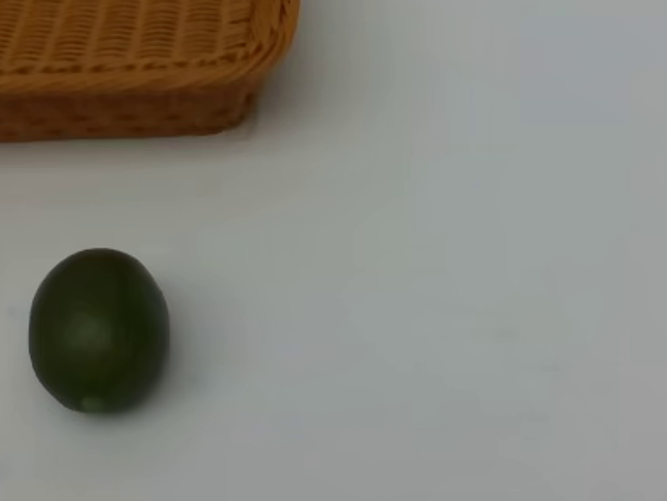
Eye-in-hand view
Along the camera's viewing axis, the green avocado at (100, 328) is 41 centimeters out.
Of the surface at (319, 462) and the surface at (555, 141), the camera is closer to the surface at (319, 462).
From the viewpoint of this photo, the surface at (313, 450) is 42 centimeters away.
A straight line from the surface at (594, 24) to the green avocado at (100, 328) would be 34 centimeters long.
